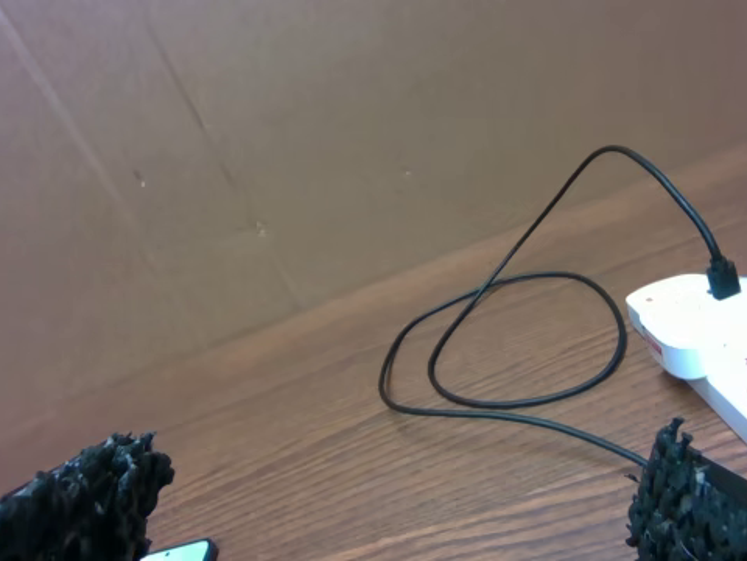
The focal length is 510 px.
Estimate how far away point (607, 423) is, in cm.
31.6
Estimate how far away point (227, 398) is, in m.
0.53
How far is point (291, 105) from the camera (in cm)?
56.3
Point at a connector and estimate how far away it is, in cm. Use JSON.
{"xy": [722, 273], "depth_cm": 27.7}
